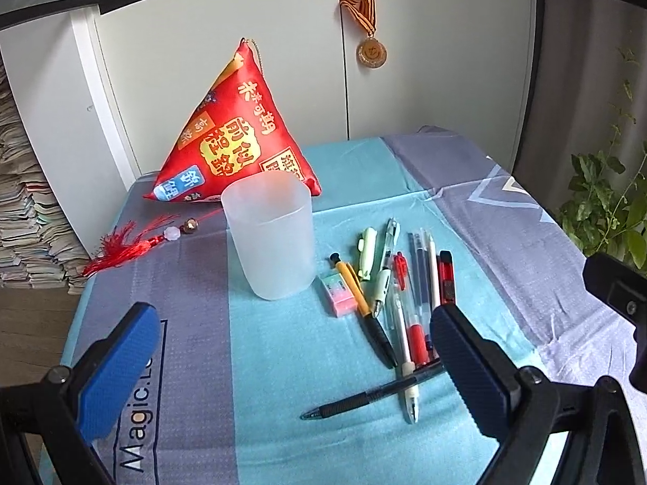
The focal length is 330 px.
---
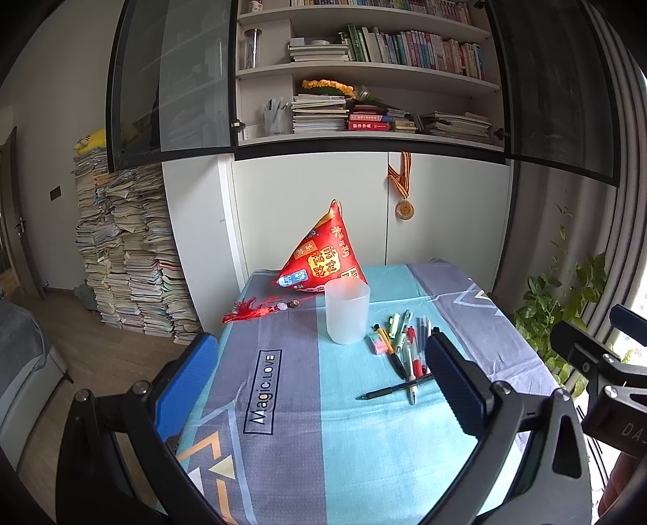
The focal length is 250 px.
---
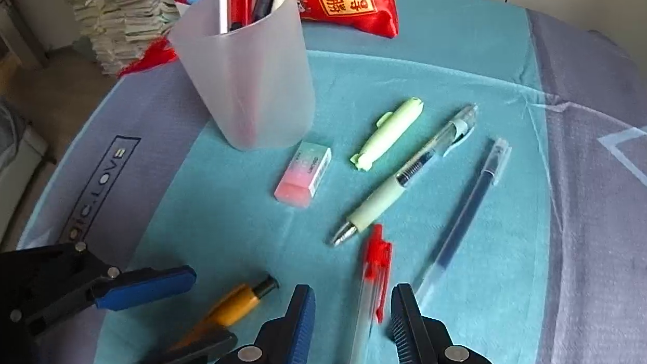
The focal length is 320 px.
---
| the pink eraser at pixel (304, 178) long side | 42 mm |
